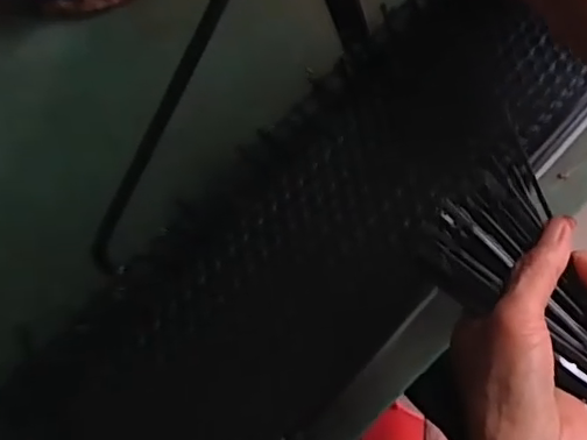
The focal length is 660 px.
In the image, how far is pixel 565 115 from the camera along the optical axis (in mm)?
403

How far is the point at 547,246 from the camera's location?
312 millimetres

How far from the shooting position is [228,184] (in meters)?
0.423

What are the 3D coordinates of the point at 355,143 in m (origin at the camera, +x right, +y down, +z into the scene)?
(0.043, -0.050, 0.429)

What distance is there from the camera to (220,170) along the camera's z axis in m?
0.420

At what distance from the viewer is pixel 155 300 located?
1.419ft

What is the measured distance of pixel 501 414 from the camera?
276 mm

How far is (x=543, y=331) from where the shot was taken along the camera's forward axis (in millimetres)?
290

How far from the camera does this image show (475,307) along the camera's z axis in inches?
12.81

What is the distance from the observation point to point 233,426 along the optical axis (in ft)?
1.388
